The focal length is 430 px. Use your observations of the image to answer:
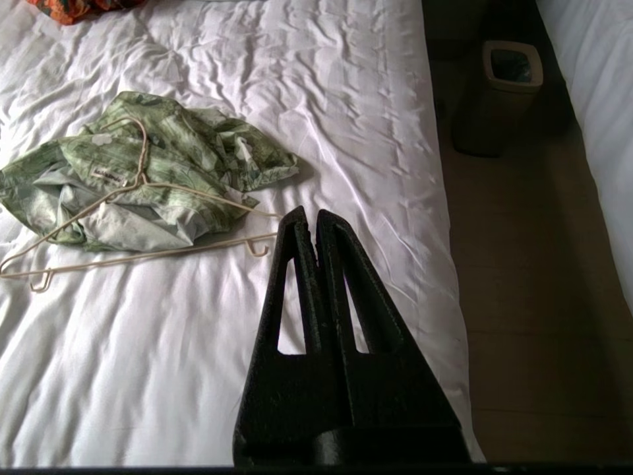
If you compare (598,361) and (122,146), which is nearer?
(122,146)

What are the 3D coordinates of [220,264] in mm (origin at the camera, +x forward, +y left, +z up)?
(570, 132, -36)

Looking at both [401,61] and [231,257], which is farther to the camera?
[401,61]

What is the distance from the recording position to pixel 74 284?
1.787 feet

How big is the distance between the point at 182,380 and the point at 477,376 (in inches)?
34.81

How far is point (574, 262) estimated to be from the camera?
136.2 centimetres

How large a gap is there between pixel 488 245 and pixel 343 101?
0.828 metres

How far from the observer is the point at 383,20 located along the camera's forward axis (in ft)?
3.017

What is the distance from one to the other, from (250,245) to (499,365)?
0.863 m

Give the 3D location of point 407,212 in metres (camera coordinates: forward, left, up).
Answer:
(0.634, -0.132, 0.036)

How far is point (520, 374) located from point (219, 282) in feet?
3.040

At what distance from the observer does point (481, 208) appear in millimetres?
1468

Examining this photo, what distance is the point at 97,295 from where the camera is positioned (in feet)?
1.765

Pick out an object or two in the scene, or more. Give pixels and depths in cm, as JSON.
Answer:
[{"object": "shirt", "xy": [177, 157], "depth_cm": 61.4}]

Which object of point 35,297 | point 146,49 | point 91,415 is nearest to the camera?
point 91,415

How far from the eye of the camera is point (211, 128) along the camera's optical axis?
0.666 metres

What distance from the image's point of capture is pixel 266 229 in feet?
1.980

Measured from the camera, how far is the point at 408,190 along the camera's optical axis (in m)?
0.659
